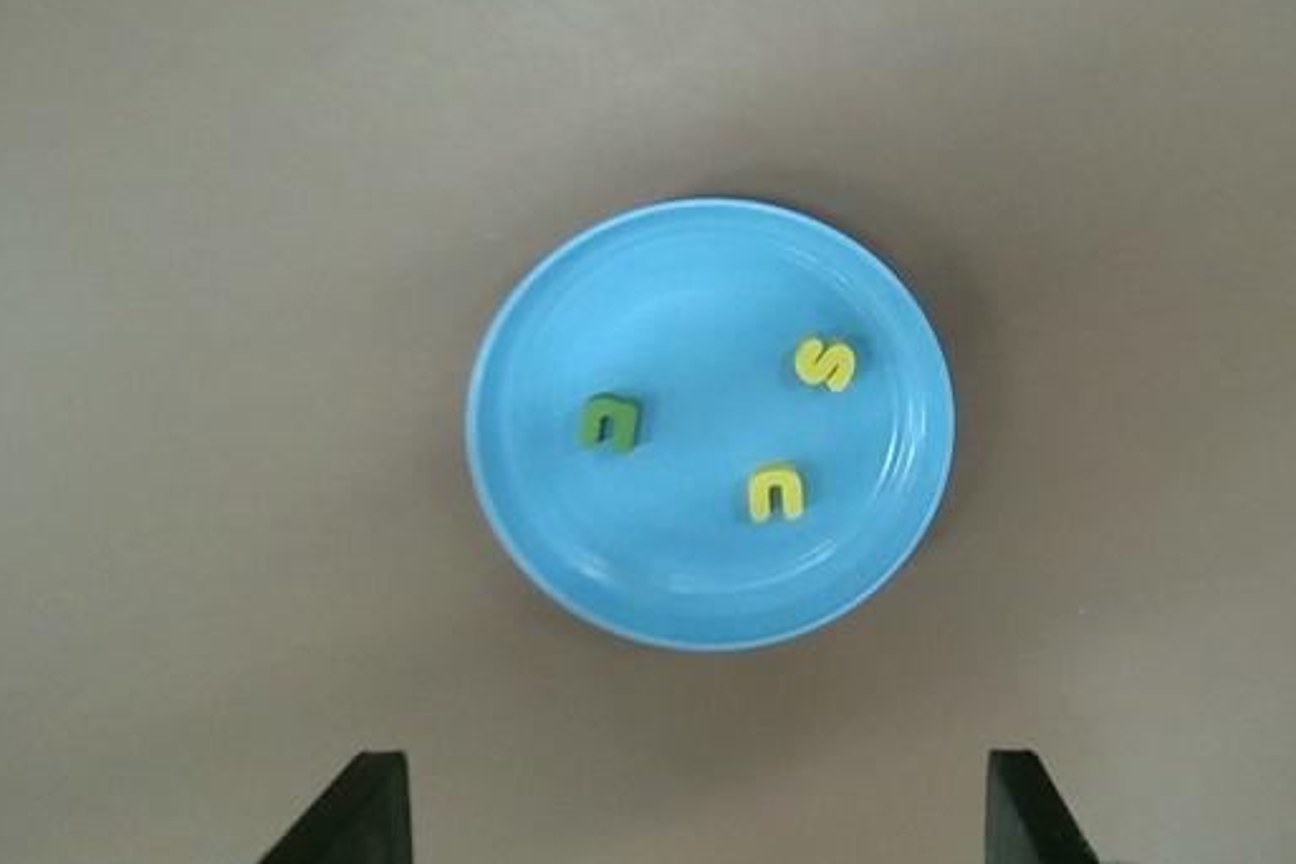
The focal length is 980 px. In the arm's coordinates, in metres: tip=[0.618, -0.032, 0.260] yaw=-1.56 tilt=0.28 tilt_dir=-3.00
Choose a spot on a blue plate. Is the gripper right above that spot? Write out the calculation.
Blue plate: pixel (673, 309)
Spot straight below the gripper: (711, 329)
Gap right in the image ≈ -0.016 m
Gap up in the image ≈ 0.009 m
Image right, in the arm's axes = (cos(yaw), sin(yaw)) = (cos(-1.56), sin(-1.56)) = (0.011, -1.000)
Image up, in the arm's axes = (-sin(yaw), cos(yaw)) = (1.000, 0.011)
Move = gap right × image right + gap up × image up = -0.016 × (0.011, -1.000) + 0.009 × (1.000, 0.011) = (0.009, 0.016) m
Goal = tip + move = (0.618, -0.032) + (0.009, 0.016) = (0.627, -0.016) m
Distance to move = √(0.009² + 0.016²) = 0.018 m
Lined up (within 0.02 m)? 0.018 < 0.02, so yes
